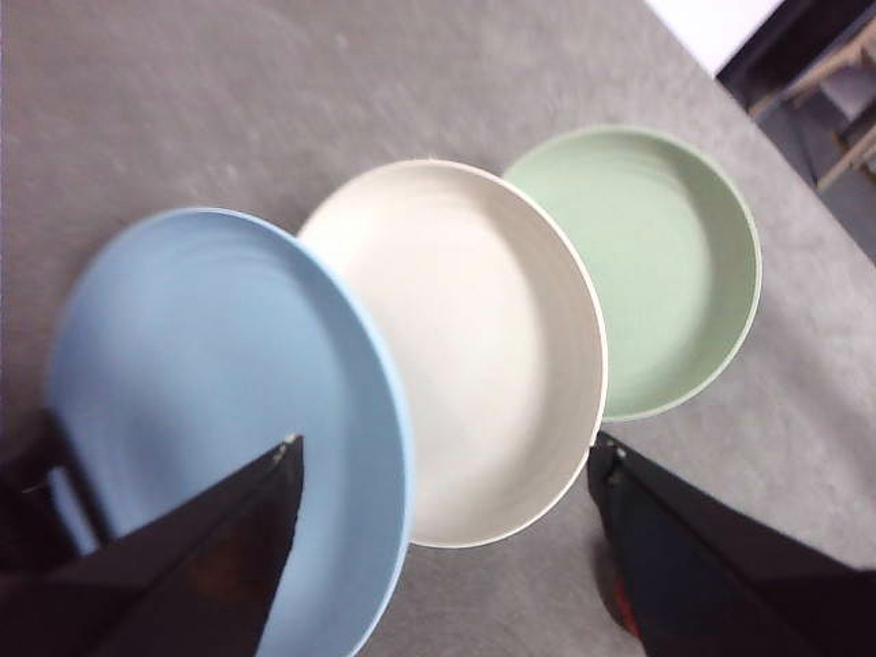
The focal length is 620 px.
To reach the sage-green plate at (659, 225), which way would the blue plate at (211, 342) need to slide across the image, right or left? right
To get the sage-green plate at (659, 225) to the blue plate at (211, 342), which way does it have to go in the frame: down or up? down
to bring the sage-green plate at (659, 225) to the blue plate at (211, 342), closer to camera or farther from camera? closer
